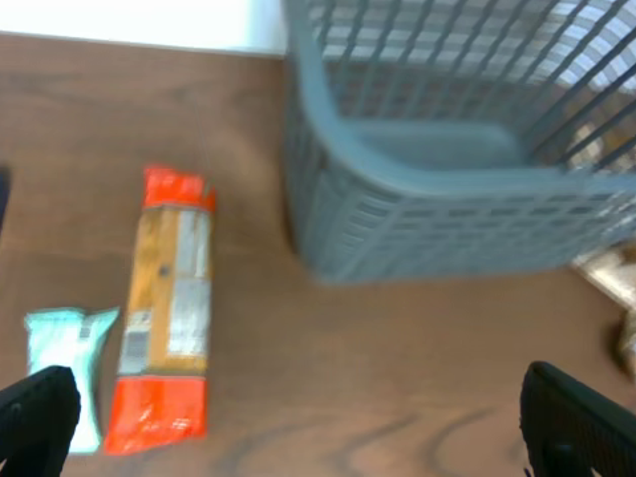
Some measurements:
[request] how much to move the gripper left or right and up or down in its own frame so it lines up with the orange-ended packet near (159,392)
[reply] The sideways and vertical offset from the gripper's axis to the orange-ended packet near (159,392) is 11.2 cm to the left and 23.1 cm down.
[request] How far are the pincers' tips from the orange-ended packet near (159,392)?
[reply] From the end effector fingertips to the orange-ended packet near (159,392) it is 34.0 cm.
